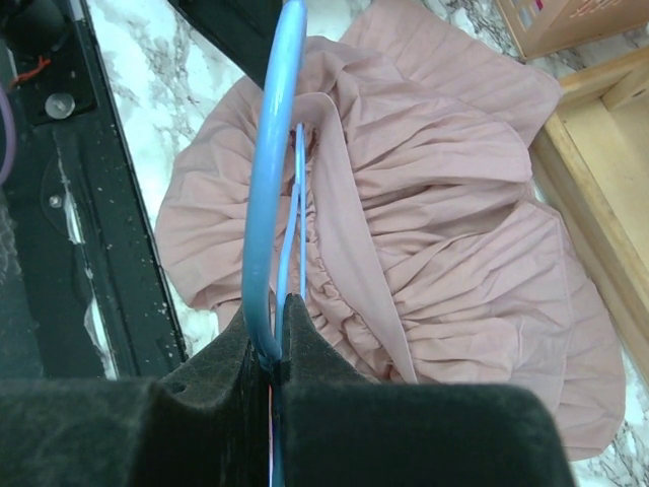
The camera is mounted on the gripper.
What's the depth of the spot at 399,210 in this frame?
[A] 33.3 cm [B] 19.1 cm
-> [A] 33.3 cm
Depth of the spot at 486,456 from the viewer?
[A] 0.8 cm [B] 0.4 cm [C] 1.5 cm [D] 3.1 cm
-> [D] 3.1 cm
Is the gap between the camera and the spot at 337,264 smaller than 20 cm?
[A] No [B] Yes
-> [A] No
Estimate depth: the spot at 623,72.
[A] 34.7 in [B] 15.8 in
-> [B] 15.8 in
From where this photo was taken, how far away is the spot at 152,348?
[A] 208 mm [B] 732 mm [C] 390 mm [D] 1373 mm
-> [C] 390 mm
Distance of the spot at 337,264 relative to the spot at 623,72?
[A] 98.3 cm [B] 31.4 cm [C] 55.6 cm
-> [B] 31.4 cm
